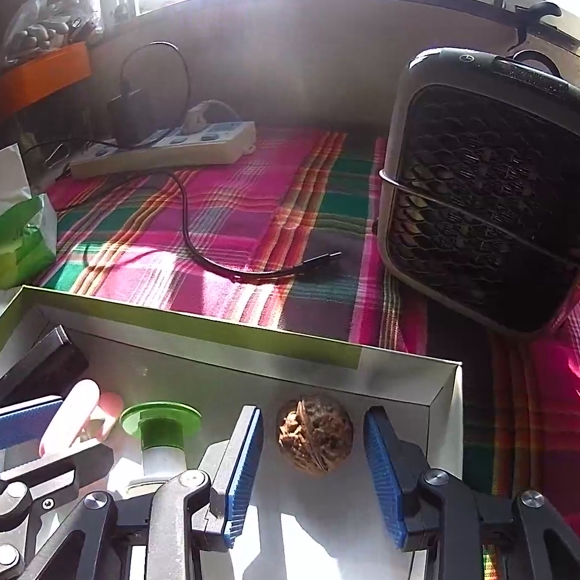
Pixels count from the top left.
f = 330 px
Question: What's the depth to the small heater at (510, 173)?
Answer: around 102 mm

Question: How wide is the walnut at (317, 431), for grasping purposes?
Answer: around 27 mm

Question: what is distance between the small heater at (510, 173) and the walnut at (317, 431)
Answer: around 124 mm

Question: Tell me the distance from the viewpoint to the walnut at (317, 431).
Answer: around 110 mm

